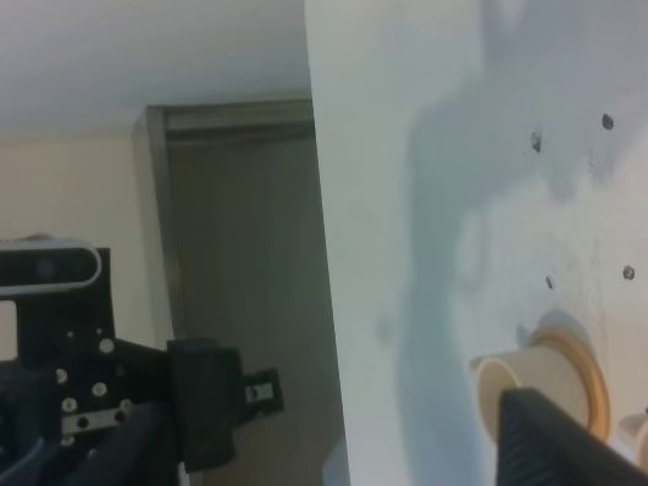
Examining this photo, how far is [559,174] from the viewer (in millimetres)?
393

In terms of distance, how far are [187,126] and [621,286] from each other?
1186mm

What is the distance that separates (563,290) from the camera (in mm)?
403

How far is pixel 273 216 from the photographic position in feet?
5.163

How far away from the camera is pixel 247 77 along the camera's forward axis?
1.218 m

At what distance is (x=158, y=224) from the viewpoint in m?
1.488

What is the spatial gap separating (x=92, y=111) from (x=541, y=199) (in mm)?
1046

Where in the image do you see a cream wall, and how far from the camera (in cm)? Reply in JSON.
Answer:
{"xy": [36, 189], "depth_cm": 146.6}

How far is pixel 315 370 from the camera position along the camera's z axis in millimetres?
1640

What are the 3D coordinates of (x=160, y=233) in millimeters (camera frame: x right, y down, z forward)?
(-329, -18, 1488)

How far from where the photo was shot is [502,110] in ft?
1.435

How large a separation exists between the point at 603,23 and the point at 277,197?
124.2 centimetres

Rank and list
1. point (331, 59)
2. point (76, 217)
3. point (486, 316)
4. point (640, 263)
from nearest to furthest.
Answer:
point (640, 263) < point (486, 316) < point (331, 59) < point (76, 217)

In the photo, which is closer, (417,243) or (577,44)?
(577,44)

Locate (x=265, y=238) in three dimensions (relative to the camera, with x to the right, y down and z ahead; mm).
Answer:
(-124, -9, 1573)

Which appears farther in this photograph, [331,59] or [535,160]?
[331,59]

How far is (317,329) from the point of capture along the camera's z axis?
1632 millimetres

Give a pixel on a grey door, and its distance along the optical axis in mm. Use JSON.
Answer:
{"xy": [244, 252], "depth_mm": 1561}

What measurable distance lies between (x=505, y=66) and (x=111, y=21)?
580mm
